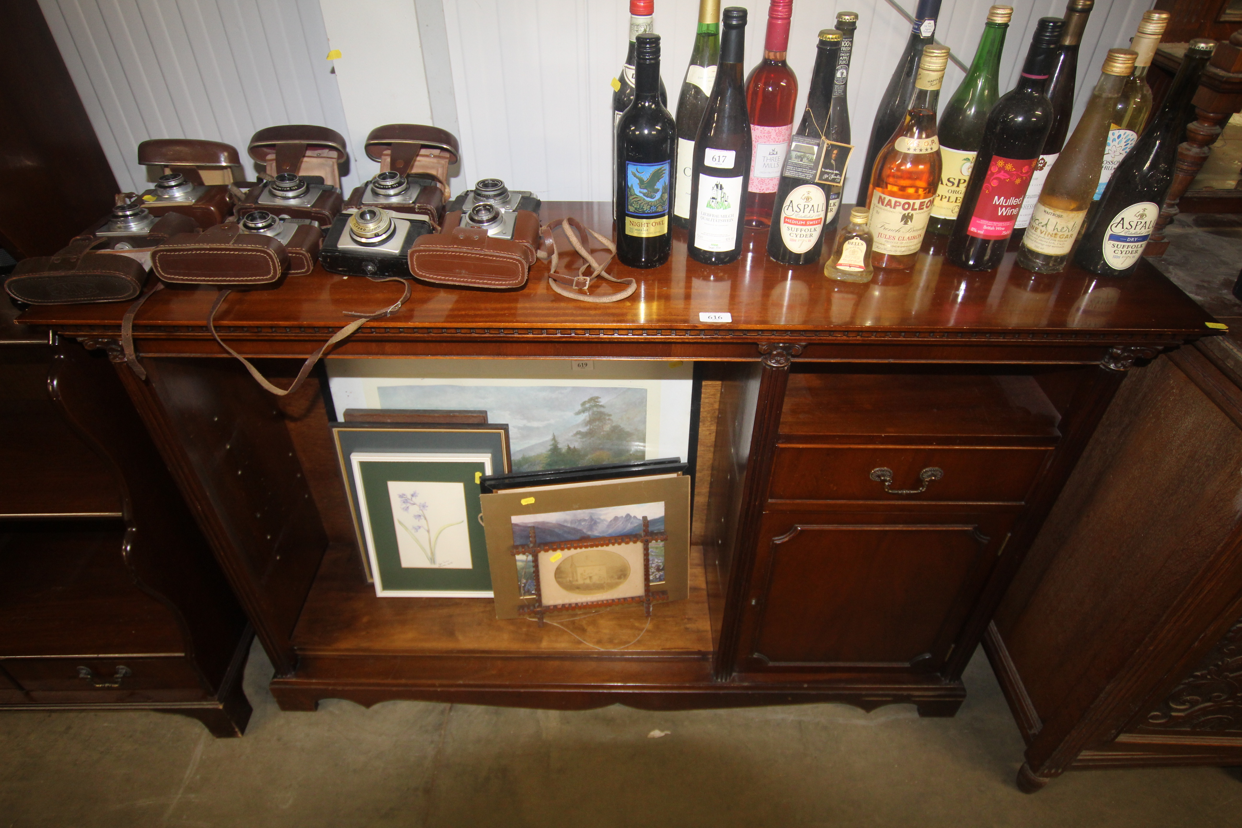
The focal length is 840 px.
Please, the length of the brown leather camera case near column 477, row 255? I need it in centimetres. 13.9
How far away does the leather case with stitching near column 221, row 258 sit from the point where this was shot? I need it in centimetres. 90.2
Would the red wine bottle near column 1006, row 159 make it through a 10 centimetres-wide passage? Yes
